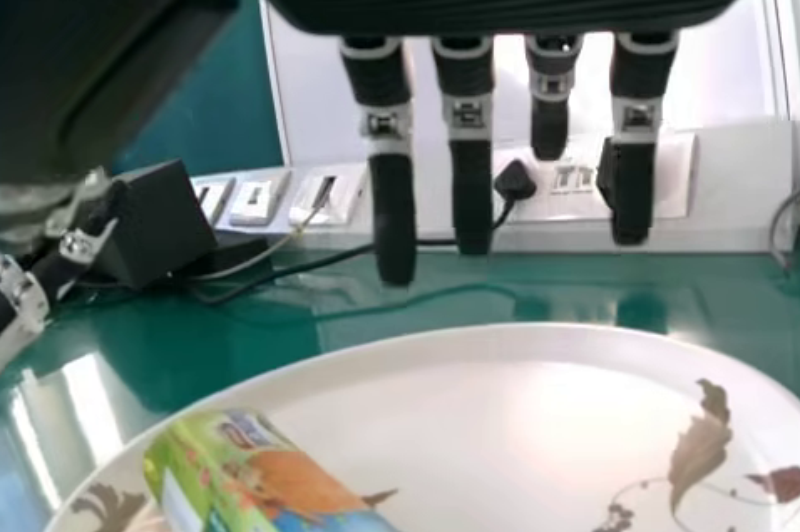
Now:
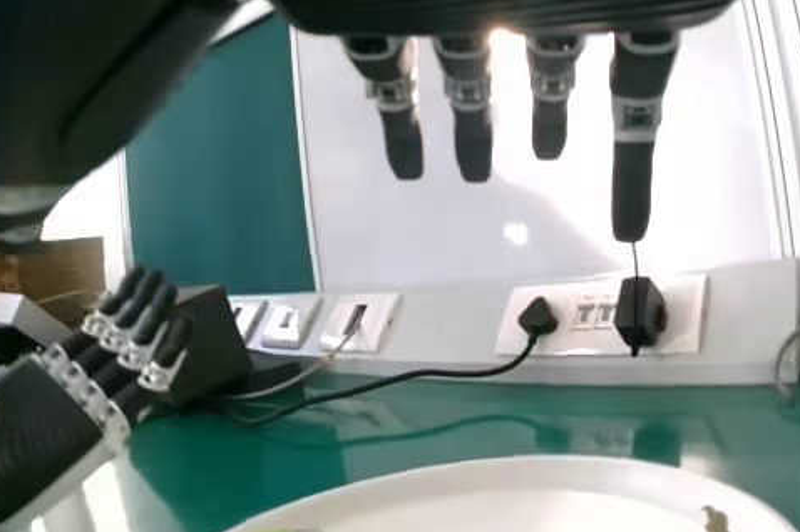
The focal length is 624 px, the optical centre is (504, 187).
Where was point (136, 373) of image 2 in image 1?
[56, 242]
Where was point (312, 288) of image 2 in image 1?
[280, 163]
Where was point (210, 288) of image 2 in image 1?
[167, 164]
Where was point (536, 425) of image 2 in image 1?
[514, 295]
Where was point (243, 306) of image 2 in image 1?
[211, 186]
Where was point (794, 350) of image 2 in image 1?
[789, 216]
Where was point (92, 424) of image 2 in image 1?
[6, 301]
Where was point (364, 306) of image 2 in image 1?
[332, 178]
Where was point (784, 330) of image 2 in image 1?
[778, 194]
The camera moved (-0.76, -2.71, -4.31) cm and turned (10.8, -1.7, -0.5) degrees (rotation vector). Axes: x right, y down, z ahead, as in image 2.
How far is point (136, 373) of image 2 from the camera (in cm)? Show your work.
In image 1: (56, 242)
Lens distortion: too large to triangulate
Depth ≈ 30.5 cm
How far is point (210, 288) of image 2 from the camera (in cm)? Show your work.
In image 1: (167, 164)
Lens distortion: too large to triangulate
Depth ≈ 67.1 cm
